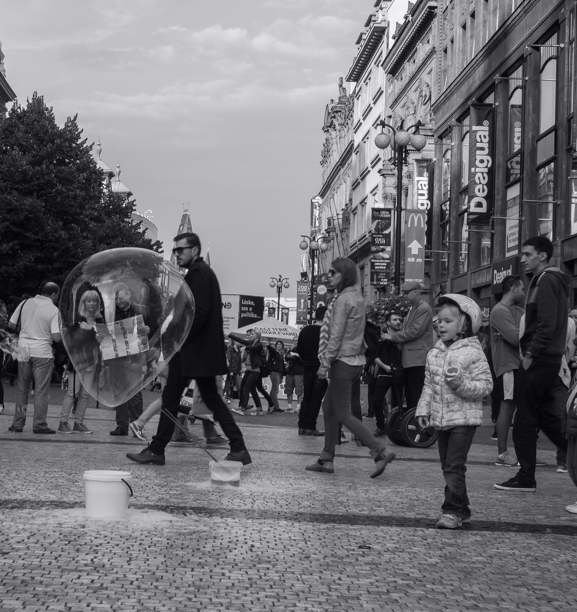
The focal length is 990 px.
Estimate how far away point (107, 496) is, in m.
5.613
